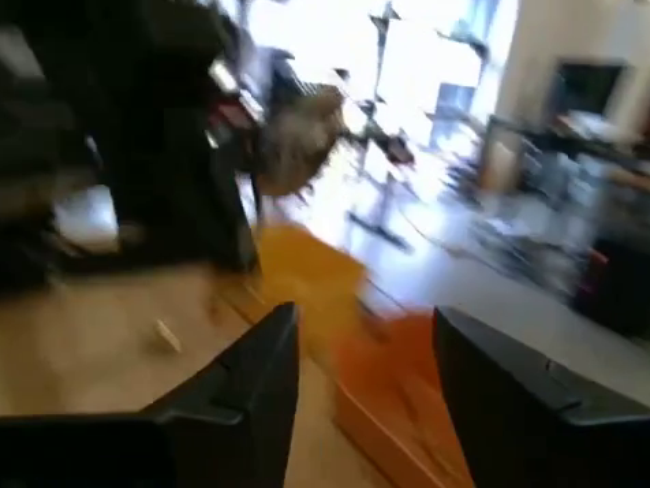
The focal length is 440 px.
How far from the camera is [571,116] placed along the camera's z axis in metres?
2.95

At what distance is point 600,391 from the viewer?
6.3 centimetres

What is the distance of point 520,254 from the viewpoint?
3369 mm

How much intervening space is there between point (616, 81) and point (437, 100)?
7.329ft

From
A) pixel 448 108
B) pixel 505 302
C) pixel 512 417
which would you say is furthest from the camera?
pixel 448 108

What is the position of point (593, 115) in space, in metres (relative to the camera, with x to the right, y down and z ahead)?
(1.785, -0.854, 2.865)

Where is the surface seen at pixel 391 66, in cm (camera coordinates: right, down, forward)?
(65.5, -174.8, 432.0)

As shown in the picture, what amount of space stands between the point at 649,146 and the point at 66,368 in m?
3.69

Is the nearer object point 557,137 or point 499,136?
point 557,137

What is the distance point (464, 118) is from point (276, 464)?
17.470 feet

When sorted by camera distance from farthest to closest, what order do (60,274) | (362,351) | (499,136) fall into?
(499,136) → (60,274) → (362,351)

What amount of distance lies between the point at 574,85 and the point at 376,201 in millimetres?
1710

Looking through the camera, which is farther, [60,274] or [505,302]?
[505,302]

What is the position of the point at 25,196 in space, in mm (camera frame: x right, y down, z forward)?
(-336, -54, 499)

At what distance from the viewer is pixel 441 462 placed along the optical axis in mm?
376

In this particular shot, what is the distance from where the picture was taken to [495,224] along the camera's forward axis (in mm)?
3778

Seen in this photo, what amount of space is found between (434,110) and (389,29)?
1.05 metres

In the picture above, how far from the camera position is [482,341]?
0.268ft

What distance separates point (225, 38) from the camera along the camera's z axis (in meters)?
0.23

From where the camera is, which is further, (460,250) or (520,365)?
(460,250)

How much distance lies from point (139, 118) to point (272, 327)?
0.645 ft

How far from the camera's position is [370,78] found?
417.7cm

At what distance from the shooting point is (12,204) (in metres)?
0.50
